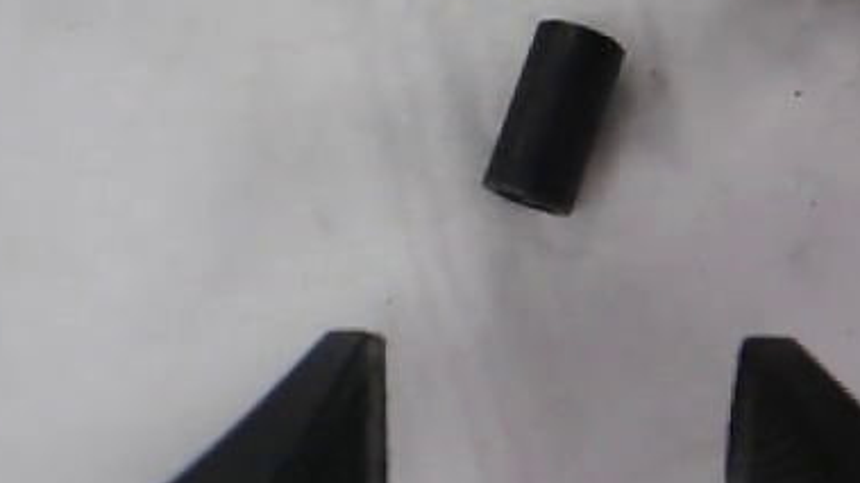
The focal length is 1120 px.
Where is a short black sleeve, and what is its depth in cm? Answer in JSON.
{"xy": [559, 116], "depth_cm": 20.3}
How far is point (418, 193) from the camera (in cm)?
21.4
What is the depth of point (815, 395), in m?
0.10
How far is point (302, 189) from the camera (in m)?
0.21
